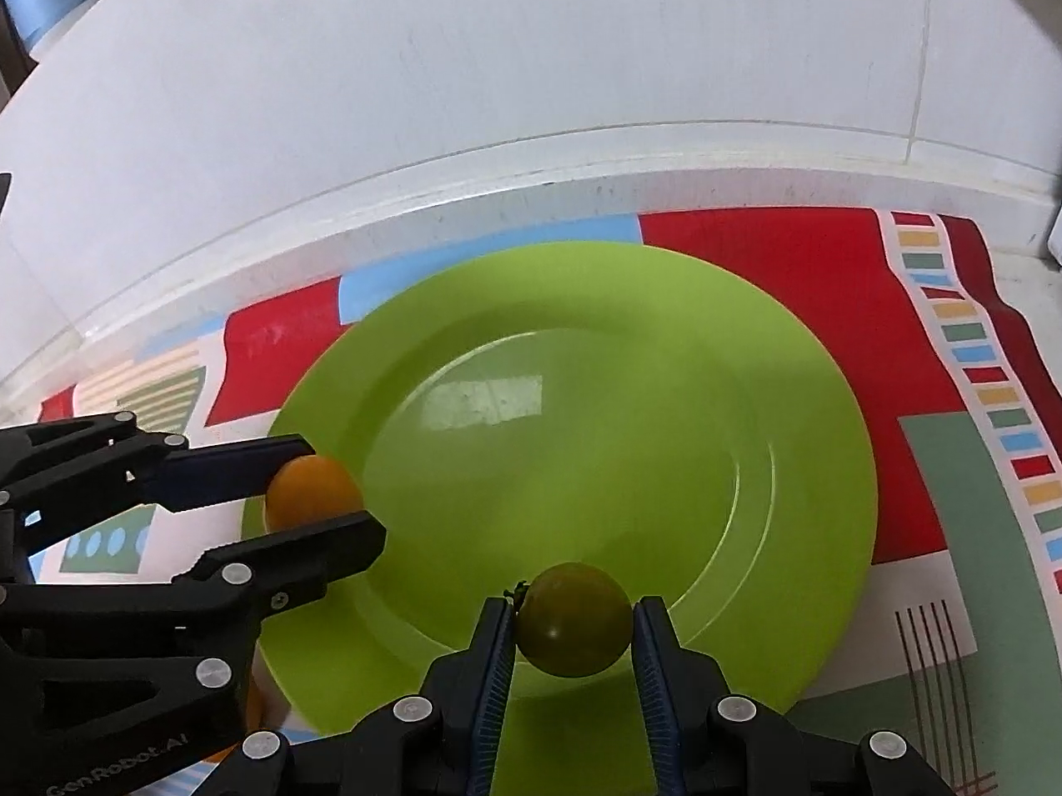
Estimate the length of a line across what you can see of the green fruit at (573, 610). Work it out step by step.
Physical size: about 2.7 cm
Endpoints: (573, 563), (573, 677)
Size in the image = 677 - 563 = 114 px
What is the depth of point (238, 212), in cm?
21.5
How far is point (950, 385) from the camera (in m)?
0.172
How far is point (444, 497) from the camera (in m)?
0.172
